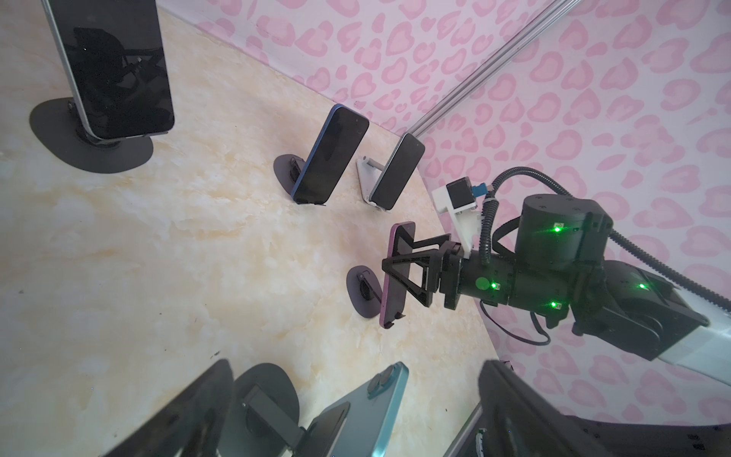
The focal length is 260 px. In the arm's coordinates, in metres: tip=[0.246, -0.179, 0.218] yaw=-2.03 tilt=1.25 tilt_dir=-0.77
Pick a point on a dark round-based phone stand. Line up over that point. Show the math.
Dark round-based phone stand: pixel (57, 127)
Where the gripper would land: (184, 415)
Offset right in the image ≈ -0.183 m
Offset up in the image ≈ 0.199 m
Image right, in the arm's axes = (cos(yaw), sin(yaw)) = (cos(-2.03), sin(-2.03)) = (-0.443, -0.896)
Image up, in the arm's axes = (-sin(yaw), cos(yaw)) = (0.896, -0.443)
Move = offset right · image right + offset up · image up = -0.183 · (-0.443, -0.896) + 0.199 · (0.896, -0.443) = (0.259, 0.076) m
Target = tip + move = (0.246, -0.179) + (0.259, 0.076) = (0.505, -0.103) m
Distance to move = √(0.259² + 0.076²) = 0.270 m
Already lined up (within 0.02 m)? 0.270 ≥ 0.02, so no
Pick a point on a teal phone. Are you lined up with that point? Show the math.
Teal phone: pixel (374, 400)
Where the gripper would land: (184, 415)
Offset right in the image ≈ 0.088 m
Offset up in the image ≈ 0.005 m
Image right, in the arm's axes = (cos(yaw), sin(yaw)) = (cos(-2.03), sin(-2.03)) = (-0.443, -0.896)
Image up, in the arm's axes = (-sin(yaw), cos(yaw)) = (0.896, -0.443)
Move = offset right · image right + offset up · image up = 0.088 · (-0.443, -0.896) + 0.005 · (0.896, -0.443) = (-0.035, -0.081) m
Target = tip + move = (0.246, -0.179) + (-0.035, -0.081) = (0.211, -0.260) m
Distance to move = √((-0.035)² + (-0.081)²) = 0.088 m
Lined up (within 0.02 m)? 0.088 ≥ 0.02, so no
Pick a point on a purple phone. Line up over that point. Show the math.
Purple phone: pixel (392, 303)
Where the gripper would land: (184, 415)
Offset right in the image ≈ 0.220 m
Offset up in the image ≈ 0.135 m
Image right, in the arm's axes = (cos(yaw), sin(yaw)) = (cos(-2.03), sin(-2.03)) = (-0.443, -0.896)
Image up, in the arm's axes = (-sin(yaw), cos(yaw)) = (0.896, -0.443)
Move = offset right · image right + offset up · image up = 0.220 · (-0.443, -0.896) + 0.135 · (0.896, -0.443) = (0.024, -0.257) m
Target = tip + move = (0.246, -0.179) + (0.024, -0.257) = (0.270, -0.436) m
Distance to move = √(0.024² + (-0.257)²) = 0.258 m
Already lined up (within 0.02 m)? 0.258 ≥ 0.02, so no
